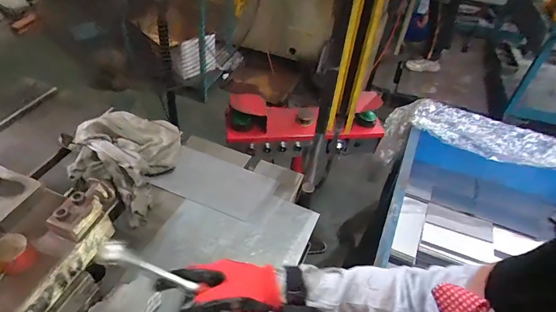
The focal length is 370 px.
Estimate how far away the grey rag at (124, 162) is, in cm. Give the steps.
Opposite edges: (181, 132), (129, 222)
True span ≈ 21.6 cm
Span in the image = √((181 − 129)² + (222 − 132)²) = 104 px
Distance from the camera = focal length × true span / span in the image = 370 × 21.6 / 104 = 76.8 cm
